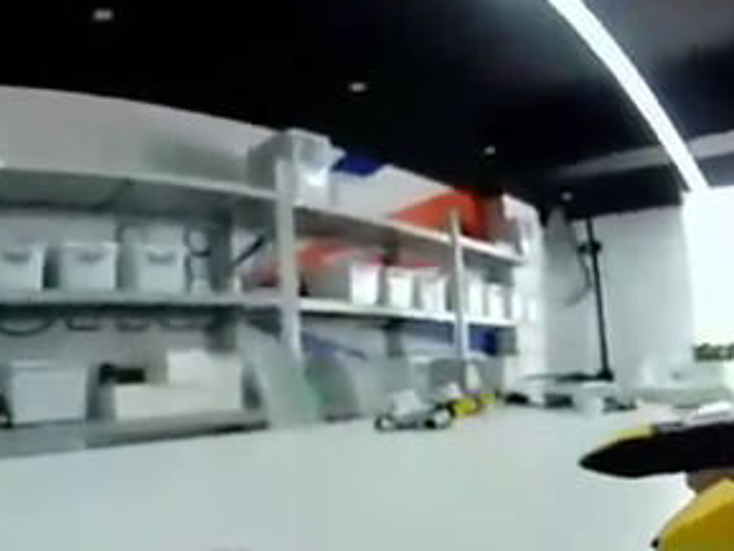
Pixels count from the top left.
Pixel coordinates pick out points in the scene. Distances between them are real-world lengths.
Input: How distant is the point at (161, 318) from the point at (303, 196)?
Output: about 44.1 in
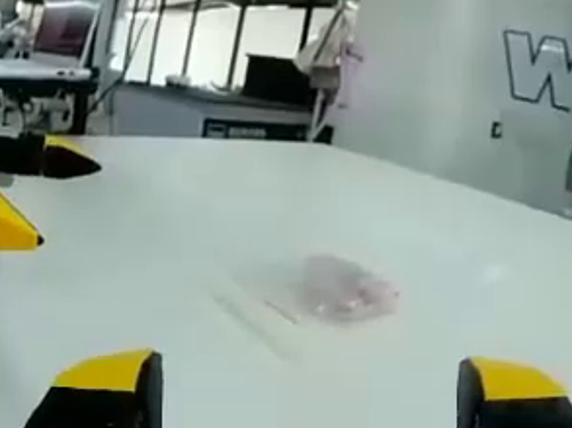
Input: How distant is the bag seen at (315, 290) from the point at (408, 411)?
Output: about 5.9 in
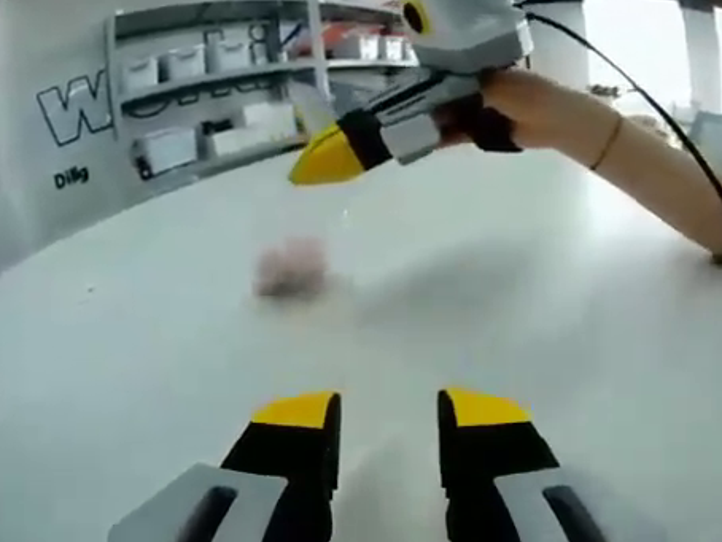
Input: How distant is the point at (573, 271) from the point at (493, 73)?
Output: about 7.2 in
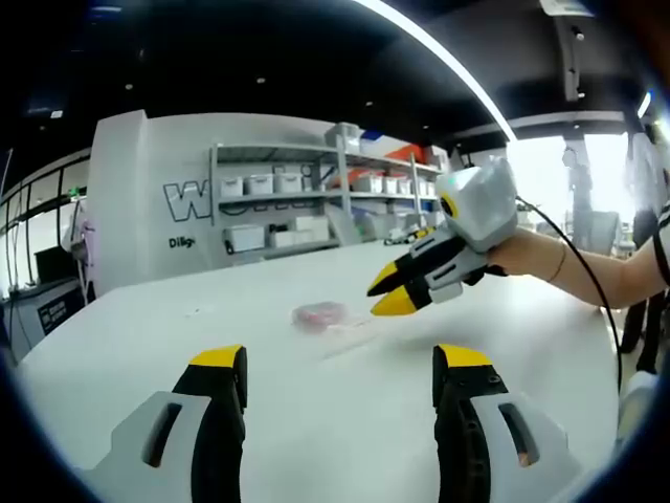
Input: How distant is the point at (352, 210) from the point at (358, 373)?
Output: about 133.8 in
